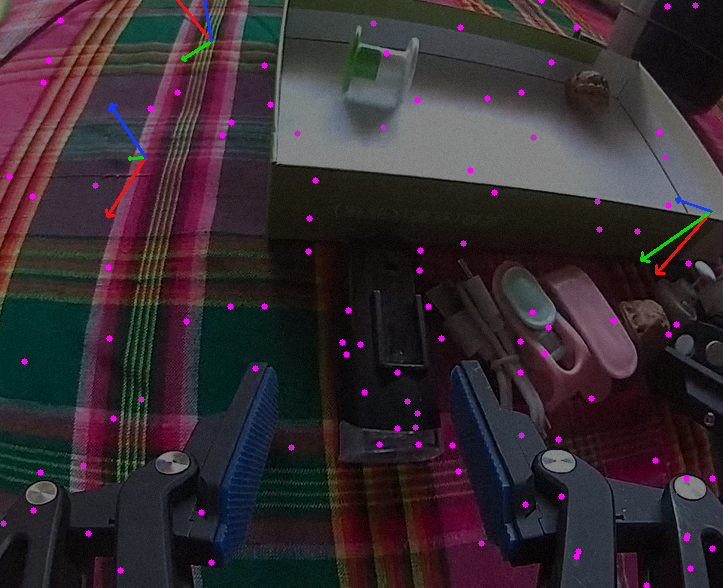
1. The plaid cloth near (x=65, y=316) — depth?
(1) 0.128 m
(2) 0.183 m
1
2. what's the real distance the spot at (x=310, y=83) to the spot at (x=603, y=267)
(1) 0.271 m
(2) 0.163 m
2
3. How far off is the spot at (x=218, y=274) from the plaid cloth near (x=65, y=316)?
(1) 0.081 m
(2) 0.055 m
2
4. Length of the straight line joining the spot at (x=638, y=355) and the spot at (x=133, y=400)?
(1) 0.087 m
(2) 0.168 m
2
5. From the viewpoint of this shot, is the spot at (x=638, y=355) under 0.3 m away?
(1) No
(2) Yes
2
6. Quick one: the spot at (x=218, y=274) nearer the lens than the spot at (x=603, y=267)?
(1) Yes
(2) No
1
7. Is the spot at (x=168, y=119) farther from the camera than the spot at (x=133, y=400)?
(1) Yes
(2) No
1
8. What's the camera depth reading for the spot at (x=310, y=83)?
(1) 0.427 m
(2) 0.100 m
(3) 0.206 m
3
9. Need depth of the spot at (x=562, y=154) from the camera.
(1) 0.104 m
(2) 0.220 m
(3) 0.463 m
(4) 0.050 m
2
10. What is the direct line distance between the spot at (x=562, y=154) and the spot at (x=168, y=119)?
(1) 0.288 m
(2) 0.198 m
2
